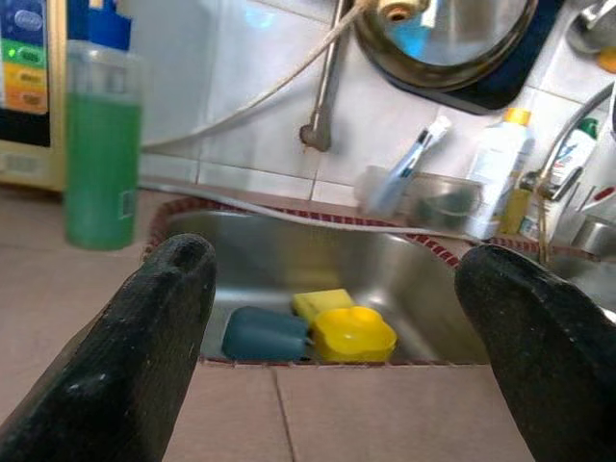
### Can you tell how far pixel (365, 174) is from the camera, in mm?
Maybe 656 millimeters.

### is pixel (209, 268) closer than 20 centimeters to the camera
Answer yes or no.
yes

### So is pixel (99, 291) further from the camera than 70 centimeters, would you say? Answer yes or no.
no

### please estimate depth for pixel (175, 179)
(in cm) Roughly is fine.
About 60 centimeters from the camera.

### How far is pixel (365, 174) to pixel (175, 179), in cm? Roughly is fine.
That's roughly 31 centimeters.

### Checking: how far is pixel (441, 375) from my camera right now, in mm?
Around 299 millimeters.

